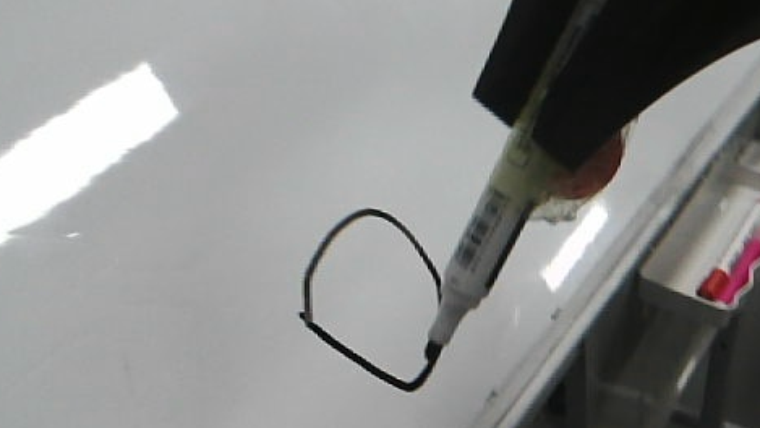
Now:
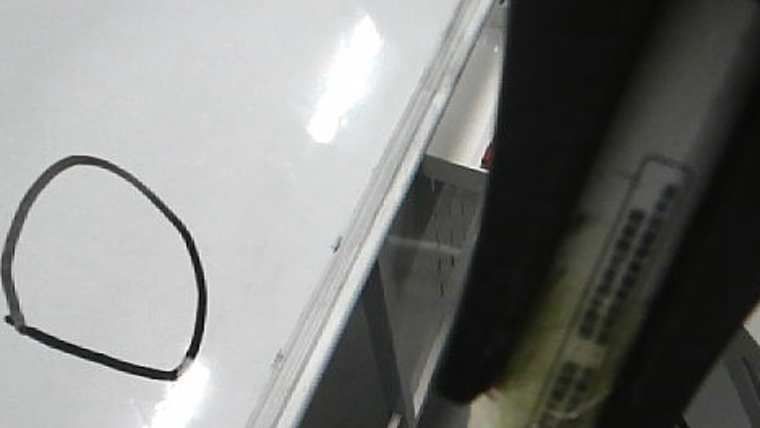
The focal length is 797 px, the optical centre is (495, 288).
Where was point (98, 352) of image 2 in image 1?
[356, 353]
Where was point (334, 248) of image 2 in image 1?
[553, 317]
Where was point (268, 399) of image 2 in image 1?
[477, 427]
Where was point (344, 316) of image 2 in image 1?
[552, 375]
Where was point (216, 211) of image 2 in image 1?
hidden
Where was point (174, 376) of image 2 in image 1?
[409, 388]
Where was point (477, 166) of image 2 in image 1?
[693, 294]
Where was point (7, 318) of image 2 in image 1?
[301, 314]
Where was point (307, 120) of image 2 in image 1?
hidden
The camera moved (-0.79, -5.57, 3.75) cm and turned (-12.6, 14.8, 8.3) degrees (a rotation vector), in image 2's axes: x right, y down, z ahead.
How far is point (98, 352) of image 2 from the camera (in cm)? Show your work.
Match in image 1: (356, 353)
Lens distortion: small
Corrected for the turn = (356, 353) rotated by (12.6, -14.8, -8.3) degrees = (126, 212)
Shift in y = 212 - 352 = -140 px
Pixels from centre = 212 - 288 = -76 px
Depth = (focal length × move down - pixels from centre × move ahead) / shift = (797 × (-5.57) - (-76) × 3.75) / (-140) = (-4439.29 - (-285)) / (-140) = -4154.29 / (-140) = 29.7 cm
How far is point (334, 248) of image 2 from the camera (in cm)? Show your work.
Match in image 1: (553, 317)
Lens distortion: small
Corrected for the turn = (553, 317) rotated by (12.6, -14.8, -8.3) degrees = (335, 145)
Shift in y = 145 - 248 = -103 px
Pixels from centre = 145 - 288 = -143 px
Depth = (focal length × move down - pixels from centre × move ahead) / shift = (797 × (-5.57) - (-143) × 3.75) / (-103) = (-4439.29 - (-536.25)) / (-103) = -3903.04 / (-103) = 37.9 cm
